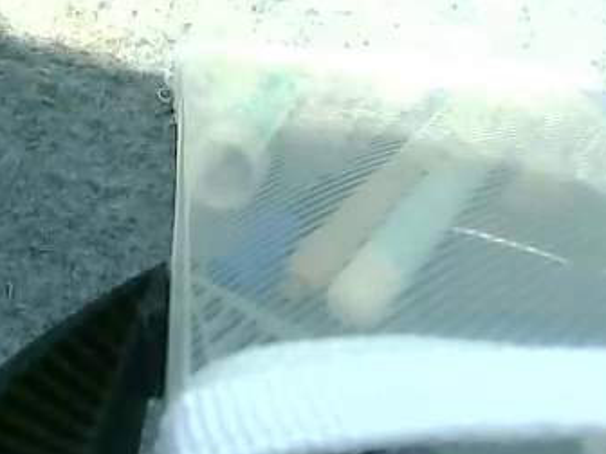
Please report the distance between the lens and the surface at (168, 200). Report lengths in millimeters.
Approximately 270 mm

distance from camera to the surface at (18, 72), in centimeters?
Approximately 26.8 cm

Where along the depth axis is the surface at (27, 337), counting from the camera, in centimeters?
Approximately 26.3 cm

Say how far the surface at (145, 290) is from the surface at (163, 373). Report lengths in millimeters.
Approximately 15 mm

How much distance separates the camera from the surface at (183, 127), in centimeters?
Approximately 26.4 cm

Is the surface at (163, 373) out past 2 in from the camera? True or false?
True

